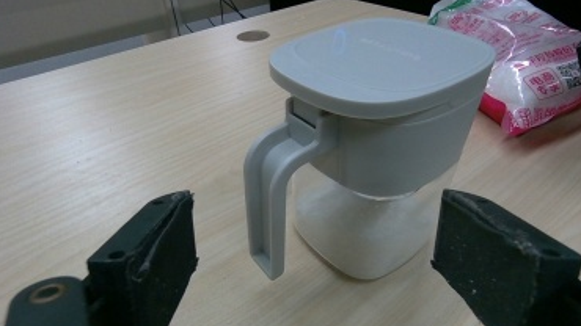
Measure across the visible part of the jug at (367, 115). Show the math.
Real size ≈ 13.1 cm
Edges: (331, 264), (391, 19)
Apparent size = √((391 − 331)² + (264 − 19)²) = 252 px
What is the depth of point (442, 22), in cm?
36.5
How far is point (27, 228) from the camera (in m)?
0.232
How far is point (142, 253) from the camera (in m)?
0.070
